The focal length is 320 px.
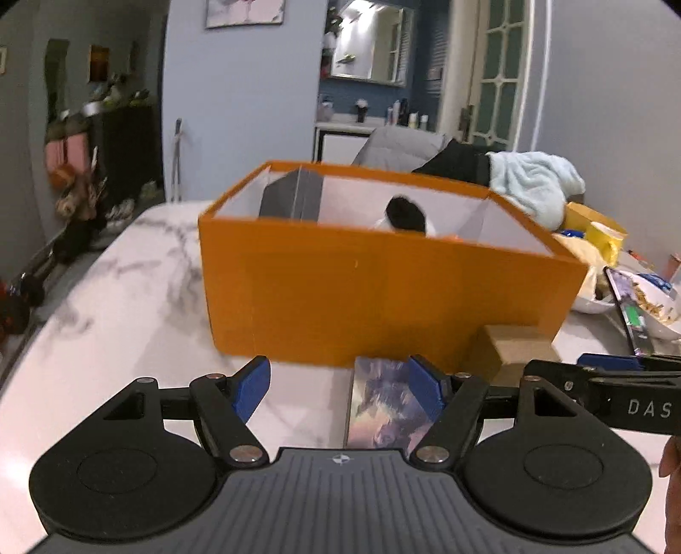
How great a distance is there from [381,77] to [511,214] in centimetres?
239.9

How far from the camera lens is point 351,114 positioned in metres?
2.163

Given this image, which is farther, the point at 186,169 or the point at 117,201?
the point at 117,201

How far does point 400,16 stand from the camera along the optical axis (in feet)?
6.793

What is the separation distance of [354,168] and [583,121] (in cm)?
105.2

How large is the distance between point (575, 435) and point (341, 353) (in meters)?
0.192

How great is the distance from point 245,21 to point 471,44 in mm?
1377

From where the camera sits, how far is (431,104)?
1857 millimetres

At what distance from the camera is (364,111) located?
2115 mm

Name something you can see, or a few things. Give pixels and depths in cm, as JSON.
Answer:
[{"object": "big orange box", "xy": [383, 293], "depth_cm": 20.6}]

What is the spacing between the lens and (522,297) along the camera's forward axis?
8.17 inches

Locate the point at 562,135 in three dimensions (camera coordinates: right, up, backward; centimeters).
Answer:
(83.8, 57.1, -89.8)

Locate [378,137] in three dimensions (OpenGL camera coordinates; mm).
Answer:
(117, 492, -970)

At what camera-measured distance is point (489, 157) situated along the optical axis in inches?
28.50

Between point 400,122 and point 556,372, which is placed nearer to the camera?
point 556,372

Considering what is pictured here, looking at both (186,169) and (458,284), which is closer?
(458,284)

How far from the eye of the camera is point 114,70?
2051 millimetres

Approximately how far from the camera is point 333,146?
1.821 metres
